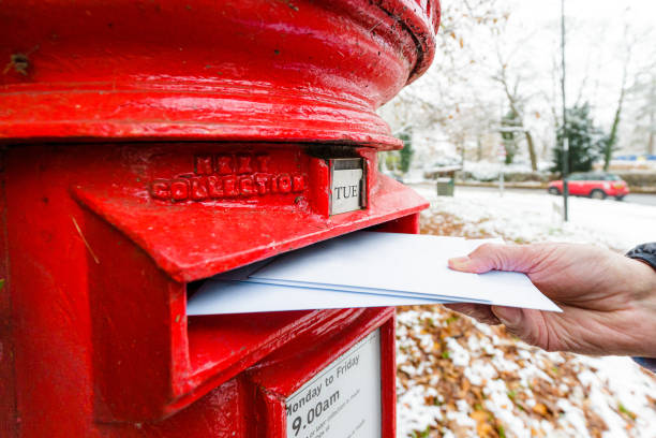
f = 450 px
**Question:** Distance of the metal plate on post box located at x=346, y=185 from the lens? Round it.
**Answer:** 50 centimetres

**Question:** What's the depth to the point at x=202, y=24? Round it.
**Answer:** 42 centimetres

**Question:** From the camera, how far is the point at x=579, y=272? Round it.
**Answer:** 55 centimetres

**Question:** The point at x=622, y=334 or the point at x=82, y=91: which one is farther away from the camera?
**Answer:** the point at x=622, y=334

**Question:** How far apart, point to point, are the point at x=622, y=334 and the metal plate on post box located at x=346, y=185? Round it.
**Answer:** 40 centimetres

